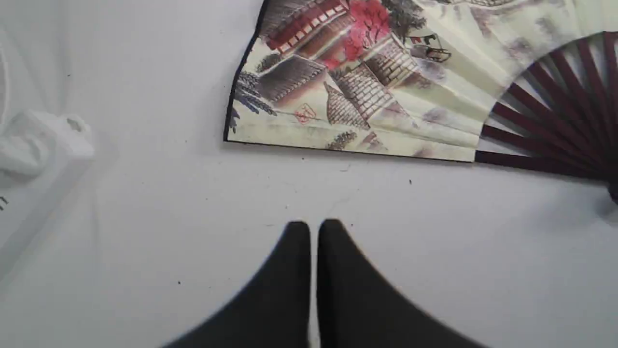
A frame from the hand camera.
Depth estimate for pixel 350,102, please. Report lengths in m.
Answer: 0.346 m
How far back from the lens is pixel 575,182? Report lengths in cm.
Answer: 34.0 cm
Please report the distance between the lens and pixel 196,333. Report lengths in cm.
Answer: 6.5 cm
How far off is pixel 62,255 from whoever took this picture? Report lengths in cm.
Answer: 36.6 cm
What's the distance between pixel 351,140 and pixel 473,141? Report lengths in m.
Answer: 0.094 m
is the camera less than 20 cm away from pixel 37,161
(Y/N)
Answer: N
